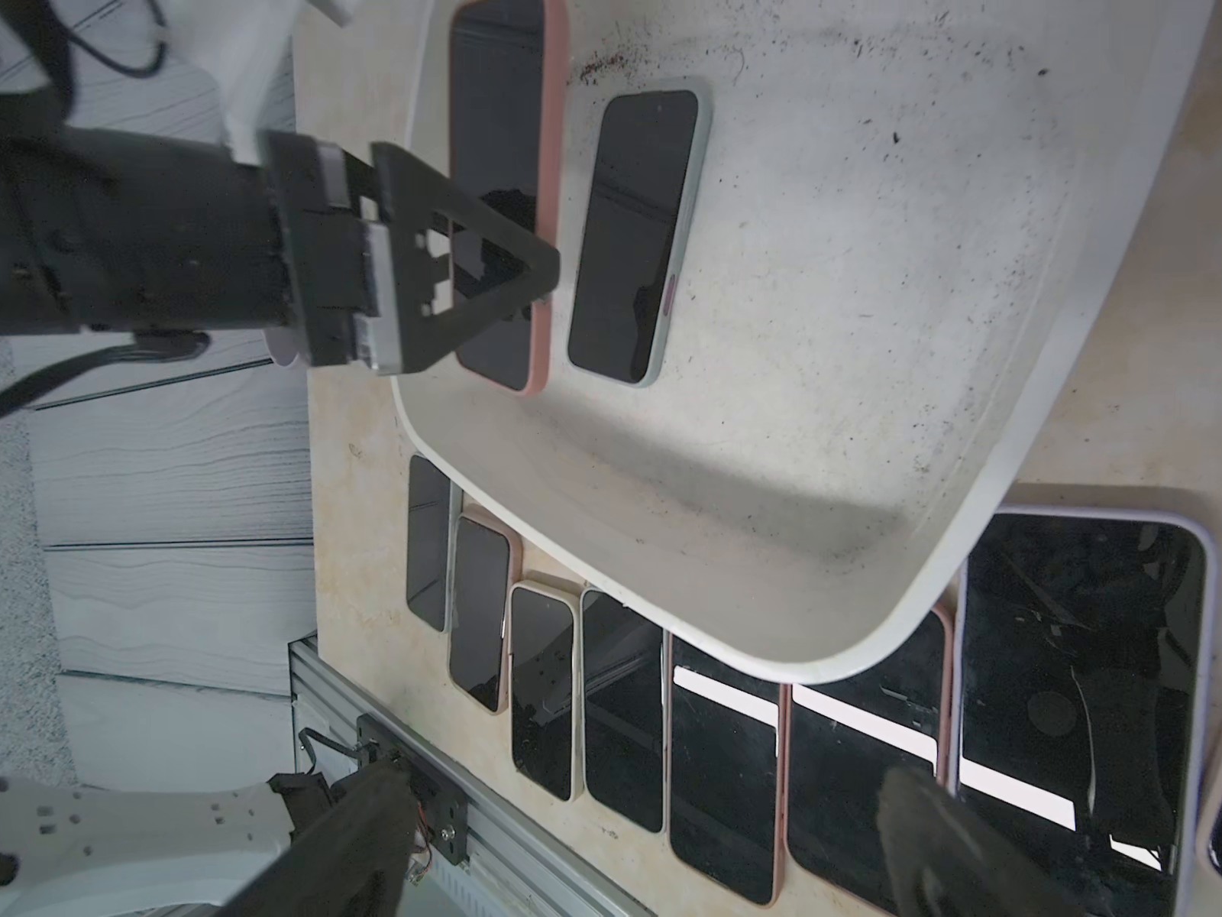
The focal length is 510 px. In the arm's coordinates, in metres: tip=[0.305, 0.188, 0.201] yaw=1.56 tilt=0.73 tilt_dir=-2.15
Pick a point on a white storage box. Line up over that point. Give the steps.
White storage box: pixel (838, 658)
Where the gripper would land: (882, 573)
Gap right in the picture ≈ 0.000 m
Gap up in the picture ≈ -0.017 m
Picture right, in the arm's axes = (cos(yaw), sin(yaw)) = (cos(1.56), sin(1.56)) = (0.011, 1.000)
Picture up, in the arm's axes = (-sin(yaw), cos(yaw)) = (-1.000, 0.011)
Move = gap right × picture right + gap up × picture up = 0.000 × (0.011, 1.000) + (-0.017) × (-1.000, 0.011) = (0.017, 0.000) m
Goal = tip + move = (0.305, 0.188) + (0.017, 0.000) = (0.322, 0.188) m
Distance to move = √(0.017² + 0.000²) = 0.017 m
Lined up before moving (within 0.02 m)? 0.017 < 0.02, so yes
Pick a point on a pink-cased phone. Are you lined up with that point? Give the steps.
Pink-cased phone: pixel (497, 118)
Where the gripper would land: (882, 573)
Gap right in the picture ≈ -0.139 m
Gap up in the picture ≈ 0.181 m
Picture right, in the arm's axes = (cos(yaw), sin(yaw)) = (cos(1.56), sin(1.56)) = (0.011, 1.000)
Picture up, in the arm's axes = (-sin(yaw), cos(yaw)) = (-1.000, 0.011)
Move = gap right × picture right + gap up × picture up = -0.139 × (0.011, 1.000) + 0.181 × (-1.000, 0.011) = (-0.183, -0.137) m
Goal = tip + move = (0.305, 0.188) + (-0.183, -0.137) = (0.122, 0.051) m
Distance to move = √((-0.183)² + (-0.137)²) = 0.229 m
Lined up (within 0.02 m)? 0.229 ≥ 0.02, so no
